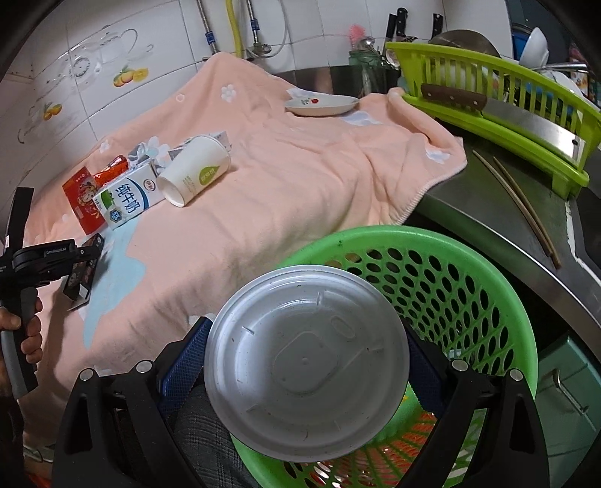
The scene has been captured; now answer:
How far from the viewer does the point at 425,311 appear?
26.3 centimetres

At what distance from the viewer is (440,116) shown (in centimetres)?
29.9

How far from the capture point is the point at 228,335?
101mm

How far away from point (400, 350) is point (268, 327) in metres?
0.063

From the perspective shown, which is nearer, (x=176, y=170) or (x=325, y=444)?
(x=325, y=444)

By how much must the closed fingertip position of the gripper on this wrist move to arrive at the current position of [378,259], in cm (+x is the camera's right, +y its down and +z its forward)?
(8.5, -3.2, 11.4)

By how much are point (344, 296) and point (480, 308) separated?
18.5cm

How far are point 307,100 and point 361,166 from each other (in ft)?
1.370

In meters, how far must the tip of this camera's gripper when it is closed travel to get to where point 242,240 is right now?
0.104

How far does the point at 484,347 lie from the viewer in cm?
16.9

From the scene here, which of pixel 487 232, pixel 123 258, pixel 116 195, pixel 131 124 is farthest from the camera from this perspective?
pixel 131 124

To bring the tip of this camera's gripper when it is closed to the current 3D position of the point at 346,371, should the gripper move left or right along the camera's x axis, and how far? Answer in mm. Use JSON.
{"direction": "right", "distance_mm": 20}

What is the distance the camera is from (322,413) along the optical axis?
0.273 feet

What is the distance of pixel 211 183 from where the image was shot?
0.287 m

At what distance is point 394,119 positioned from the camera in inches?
14.94

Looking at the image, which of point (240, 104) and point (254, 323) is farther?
point (240, 104)

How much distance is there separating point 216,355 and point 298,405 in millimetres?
44

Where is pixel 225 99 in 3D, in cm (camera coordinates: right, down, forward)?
(-18.1, -38.1, 44.9)

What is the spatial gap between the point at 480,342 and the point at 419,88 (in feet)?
1.365

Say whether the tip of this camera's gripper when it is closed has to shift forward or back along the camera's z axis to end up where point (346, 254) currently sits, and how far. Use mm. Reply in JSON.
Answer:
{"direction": "forward", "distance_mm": 107}

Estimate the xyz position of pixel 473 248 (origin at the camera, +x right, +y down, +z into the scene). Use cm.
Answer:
(18.7, -0.8, 19.6)

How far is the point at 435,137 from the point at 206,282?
35.8cm

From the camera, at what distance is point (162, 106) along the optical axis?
16.88 inches

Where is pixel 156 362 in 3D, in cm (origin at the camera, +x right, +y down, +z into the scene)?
(-5.5, 4.1, 6.9)

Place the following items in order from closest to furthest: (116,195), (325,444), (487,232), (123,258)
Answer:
(325,444) < (487,232) < (123,258) < (116,195)

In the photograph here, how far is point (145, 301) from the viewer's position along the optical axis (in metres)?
0.170

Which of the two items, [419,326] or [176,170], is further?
[419,326]
